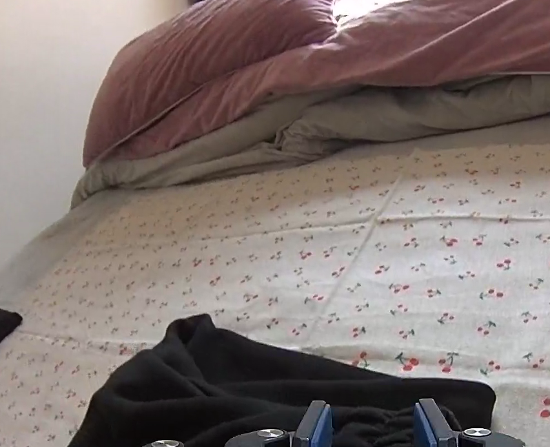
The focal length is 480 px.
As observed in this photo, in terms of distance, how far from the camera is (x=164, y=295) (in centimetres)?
53.2

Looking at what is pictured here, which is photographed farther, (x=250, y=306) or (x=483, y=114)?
(x=483, y=114)

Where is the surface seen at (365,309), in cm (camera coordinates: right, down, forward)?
(6.9, 6.6, 36.1)

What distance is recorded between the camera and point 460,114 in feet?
1.965

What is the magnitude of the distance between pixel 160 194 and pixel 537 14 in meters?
0.683

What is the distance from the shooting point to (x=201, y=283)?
1.697ft

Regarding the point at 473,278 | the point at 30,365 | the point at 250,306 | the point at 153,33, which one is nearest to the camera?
the point at 473,278

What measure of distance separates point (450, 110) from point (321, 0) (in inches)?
13.73

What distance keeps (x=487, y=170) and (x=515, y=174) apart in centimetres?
3.5

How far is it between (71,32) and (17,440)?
1.775 metres

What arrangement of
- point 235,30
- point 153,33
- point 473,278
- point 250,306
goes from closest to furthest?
point 473,278
point 250,306
point 235,30
point 153,33

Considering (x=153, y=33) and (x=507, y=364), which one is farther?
(x=153, y=33)

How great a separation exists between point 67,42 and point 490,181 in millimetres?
1804

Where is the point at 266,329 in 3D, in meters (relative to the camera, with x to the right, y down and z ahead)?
(-0.008, 0.087, 0.393)

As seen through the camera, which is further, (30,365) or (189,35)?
(189,35)

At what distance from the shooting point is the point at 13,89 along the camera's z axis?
1529 mm

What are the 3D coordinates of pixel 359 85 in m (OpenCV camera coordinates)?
(0.116, -0.202, 0.677)

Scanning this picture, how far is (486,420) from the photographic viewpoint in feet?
0.723

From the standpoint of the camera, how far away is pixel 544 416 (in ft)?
0.705

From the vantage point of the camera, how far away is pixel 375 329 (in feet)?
1.099

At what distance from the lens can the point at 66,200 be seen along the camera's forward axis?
1.678 meters

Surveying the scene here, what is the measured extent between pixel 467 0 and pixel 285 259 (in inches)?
18.05

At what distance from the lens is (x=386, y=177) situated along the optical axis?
0.573 m
